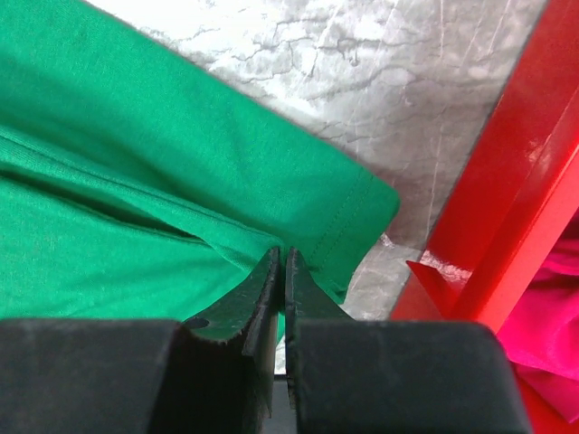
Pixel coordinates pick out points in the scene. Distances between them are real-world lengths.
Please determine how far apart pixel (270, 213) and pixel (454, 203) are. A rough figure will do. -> Approx. 10 cm.
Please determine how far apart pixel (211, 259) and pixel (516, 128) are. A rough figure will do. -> Approx. 16 cm.
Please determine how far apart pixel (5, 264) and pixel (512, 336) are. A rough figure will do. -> Approx. 27 cm.
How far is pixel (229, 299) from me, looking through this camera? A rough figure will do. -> Approx. 9 cm.
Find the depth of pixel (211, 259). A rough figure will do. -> Approx. 19 cm.
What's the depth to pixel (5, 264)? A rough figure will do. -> Approx. 18 cm.
